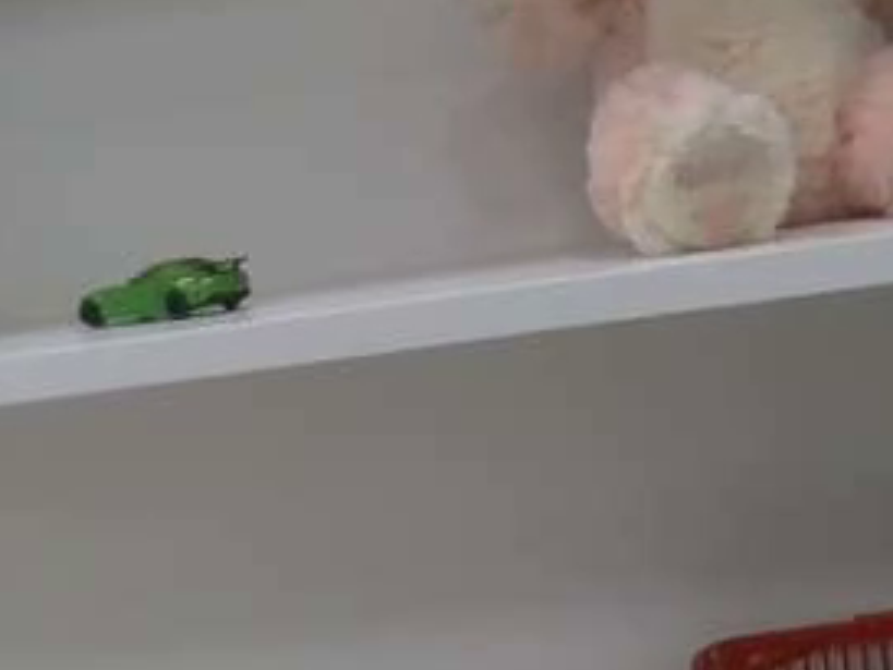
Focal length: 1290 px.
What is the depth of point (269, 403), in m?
0.721
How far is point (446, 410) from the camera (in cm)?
71.8
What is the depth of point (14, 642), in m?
0.755
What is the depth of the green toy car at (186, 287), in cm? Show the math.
True size ≈ 7.5 cm
Opposite edges: (84, 300), (247, 280)
Apparent size = sqrt((247 - 84)^2 + (300 - 280)^2) = 164 px
Distance = focal length * true size / apparent size = 1290 * 7.5 / 164 = 59.0 cm
